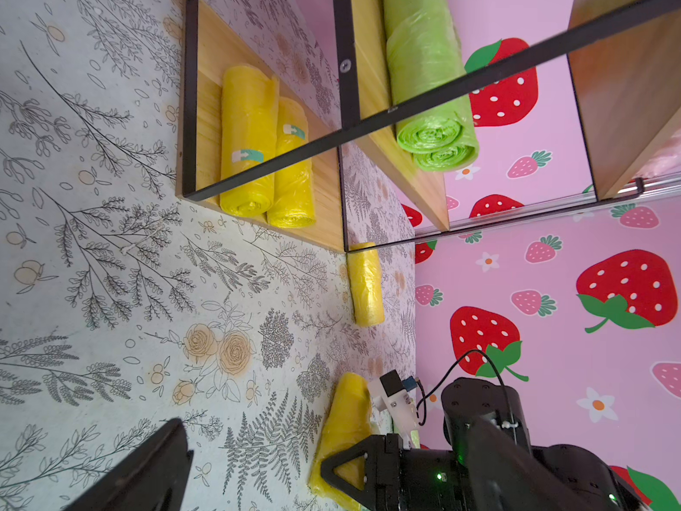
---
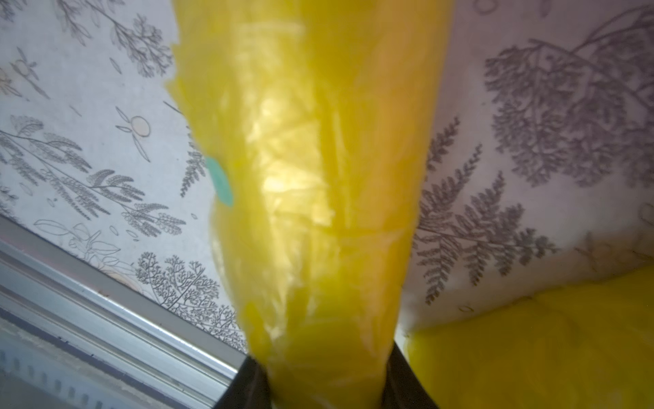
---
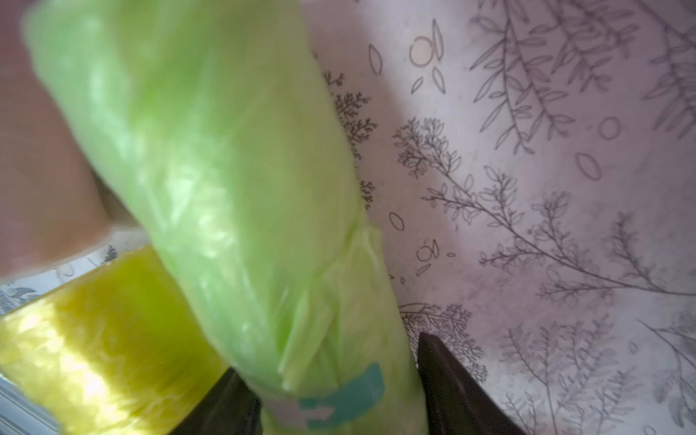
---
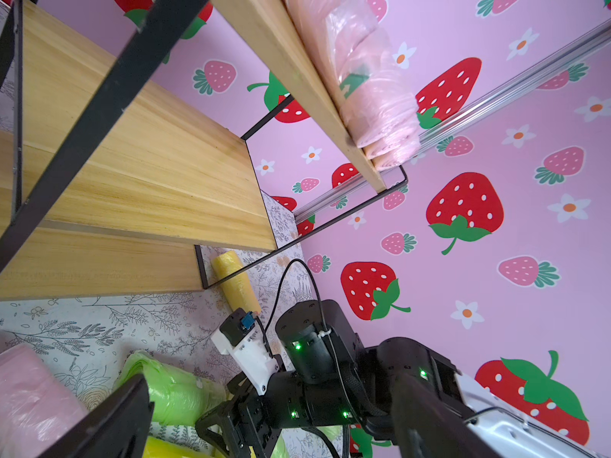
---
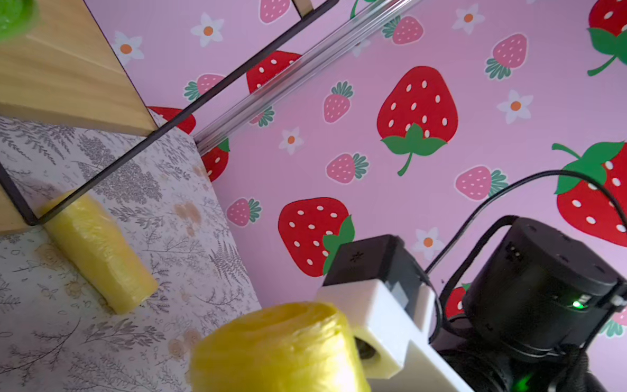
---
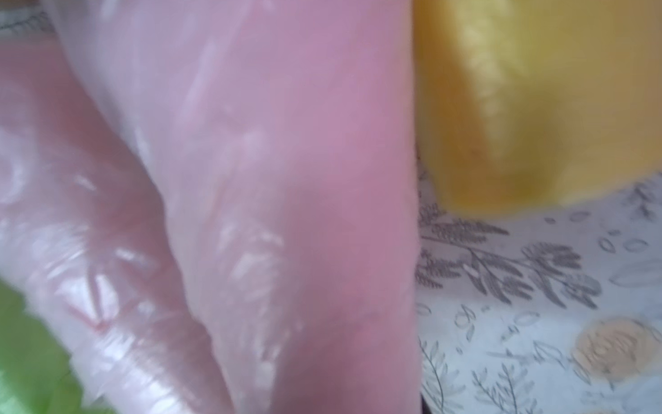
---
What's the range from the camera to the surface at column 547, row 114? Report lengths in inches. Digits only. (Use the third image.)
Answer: 3.1
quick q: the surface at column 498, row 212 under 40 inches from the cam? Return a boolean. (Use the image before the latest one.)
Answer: true
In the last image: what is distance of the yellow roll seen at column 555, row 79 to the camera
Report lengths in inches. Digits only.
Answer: 2.4
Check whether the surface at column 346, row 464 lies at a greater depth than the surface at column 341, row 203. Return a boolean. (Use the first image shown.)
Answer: false
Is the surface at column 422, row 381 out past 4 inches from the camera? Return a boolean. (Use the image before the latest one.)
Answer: true
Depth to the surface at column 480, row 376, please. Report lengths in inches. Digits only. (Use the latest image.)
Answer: 5.0
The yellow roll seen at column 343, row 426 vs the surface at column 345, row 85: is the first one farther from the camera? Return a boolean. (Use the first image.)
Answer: true
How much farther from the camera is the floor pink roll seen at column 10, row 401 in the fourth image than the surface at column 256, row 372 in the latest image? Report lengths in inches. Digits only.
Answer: 5.3
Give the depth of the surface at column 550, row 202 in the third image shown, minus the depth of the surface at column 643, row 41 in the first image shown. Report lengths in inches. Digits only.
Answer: -4.9
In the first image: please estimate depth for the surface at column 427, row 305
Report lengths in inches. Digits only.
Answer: 34.4
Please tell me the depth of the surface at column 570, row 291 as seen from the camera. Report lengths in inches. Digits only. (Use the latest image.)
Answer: 4.4
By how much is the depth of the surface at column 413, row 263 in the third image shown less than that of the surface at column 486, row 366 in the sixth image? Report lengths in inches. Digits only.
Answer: 1.0
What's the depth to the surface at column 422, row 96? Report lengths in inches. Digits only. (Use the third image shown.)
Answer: 3.1
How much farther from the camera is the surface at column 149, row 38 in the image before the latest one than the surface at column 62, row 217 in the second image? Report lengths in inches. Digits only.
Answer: 22.1
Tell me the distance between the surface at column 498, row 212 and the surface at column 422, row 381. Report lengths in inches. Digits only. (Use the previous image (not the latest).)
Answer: 24.8
